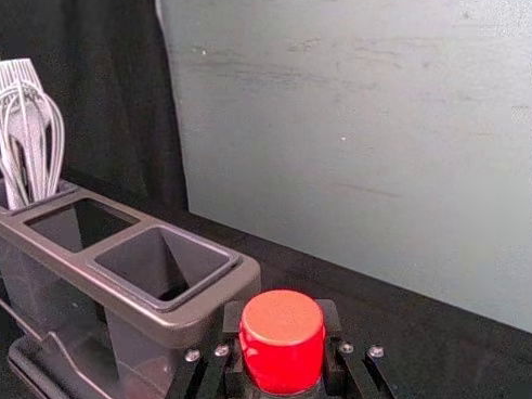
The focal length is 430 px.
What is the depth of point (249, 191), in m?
0.941
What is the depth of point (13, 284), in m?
0.316
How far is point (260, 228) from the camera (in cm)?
95.9
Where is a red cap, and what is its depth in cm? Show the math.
Position in the image: (281, 326)
Edge pixels: (241, 342), (323, 342)
Span in the image = 323 - 241 = 82 px
Physical span ≈ 2.5 cm
Distance = focal length · physical span / span in the image = 430 · 2.5 / 82 = 13.1 cm
